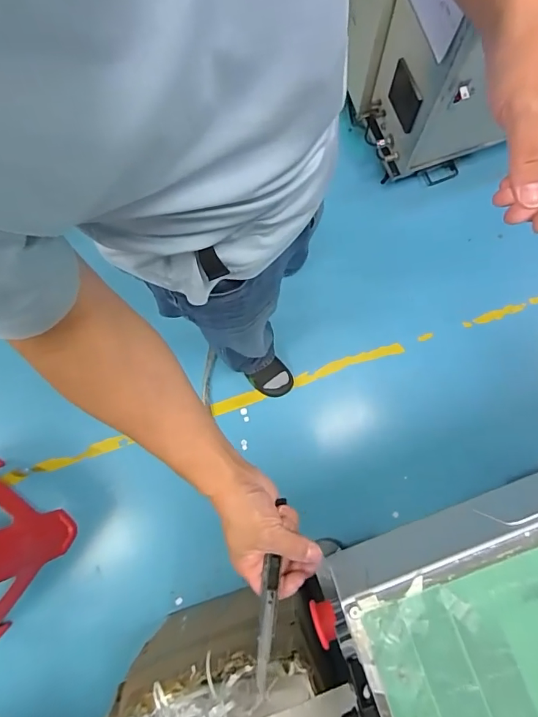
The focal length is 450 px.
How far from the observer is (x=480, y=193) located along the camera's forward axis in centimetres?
150.1

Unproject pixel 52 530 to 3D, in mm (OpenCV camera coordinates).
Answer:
(-578, 459, 1250)

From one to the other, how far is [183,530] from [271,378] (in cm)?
53.9

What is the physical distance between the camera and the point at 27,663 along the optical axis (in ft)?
3.923

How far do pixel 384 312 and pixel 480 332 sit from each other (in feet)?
1.278

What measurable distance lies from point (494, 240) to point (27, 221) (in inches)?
63.09

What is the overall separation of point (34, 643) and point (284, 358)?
1023mm

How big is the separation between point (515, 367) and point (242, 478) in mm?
1421

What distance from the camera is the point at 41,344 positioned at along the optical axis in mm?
357

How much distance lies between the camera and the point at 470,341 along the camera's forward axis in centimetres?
165.4

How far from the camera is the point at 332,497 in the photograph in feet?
5.476

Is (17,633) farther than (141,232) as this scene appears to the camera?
Yes

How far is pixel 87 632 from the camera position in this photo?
1229 millimetres

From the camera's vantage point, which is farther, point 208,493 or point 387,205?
point 387,205

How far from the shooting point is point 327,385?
1.848 meters

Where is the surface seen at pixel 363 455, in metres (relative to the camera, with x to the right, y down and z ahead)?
(0.363, 0.369, 1.703)

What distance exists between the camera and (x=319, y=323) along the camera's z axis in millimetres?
1560

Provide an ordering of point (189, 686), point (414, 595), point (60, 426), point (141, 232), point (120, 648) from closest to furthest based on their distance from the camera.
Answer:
point (414, 595)
point (141, 232)
point (189, 686)
point (120, 648)
point (60, 426)

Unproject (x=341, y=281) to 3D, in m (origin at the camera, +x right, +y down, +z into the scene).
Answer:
(0.261, -0.279, 1.580)

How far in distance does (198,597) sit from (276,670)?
0.456m

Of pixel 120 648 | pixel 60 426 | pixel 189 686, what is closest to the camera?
pixel 189 686

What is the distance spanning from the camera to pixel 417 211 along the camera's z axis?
5.090 feet

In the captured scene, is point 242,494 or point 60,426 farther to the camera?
point 60,426
